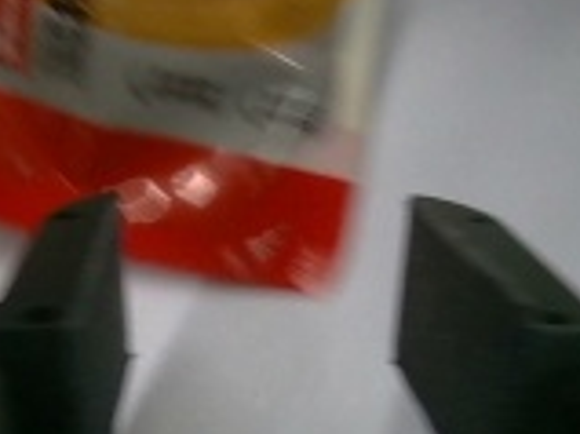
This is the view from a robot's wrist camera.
Input: The point at <290, 224> — depth?
A: 20.3 cm B: 10.3 cm C: 14.4 cm
Output: C
Input: Estimate how far from the lens the point at <395, 60> is.
A: 9.3 cm B: 18.1 cm
Output: B
Input: Checking: how far is the point at <355, 322> from my camera right now?
A: 8.4 cm B: 14.4 cm
Output: B
Input: does the point at <71, 330> exceed 4 cm in distance from the camera
A: No B: Yes
Output: B
Input: I want to know how far the point at <348, 114> is from the camera.
A: 15.1 cm B: 29.4 cm C: 57.2 cm D: 111.4 cm
Output: A
Input: What's the depth of the point at <23, 403> in this frame?
A: 4.3 cm B: 2.4 cm C: 13.3 cm D: 7.5 cm
Output: D
Input: How far is the point at <341, 93> from me, looking through this camera?
A: 29.8 cm B: 15.0 cm
Output: B
